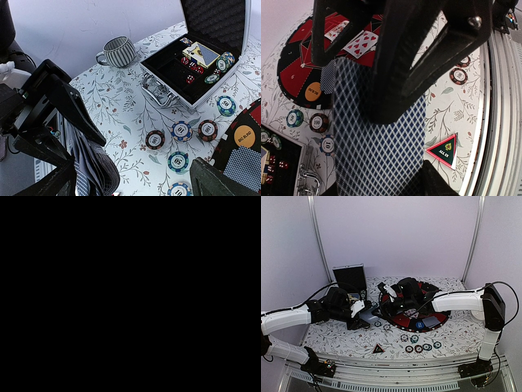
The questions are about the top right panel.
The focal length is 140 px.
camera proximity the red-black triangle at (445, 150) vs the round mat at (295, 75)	red-black triangle
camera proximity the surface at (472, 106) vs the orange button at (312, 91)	surface at (472, 106)
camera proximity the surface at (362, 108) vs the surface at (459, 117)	surface at (362, 108)
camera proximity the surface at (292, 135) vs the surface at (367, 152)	surface at (367, 152)
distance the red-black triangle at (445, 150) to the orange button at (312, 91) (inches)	11.9
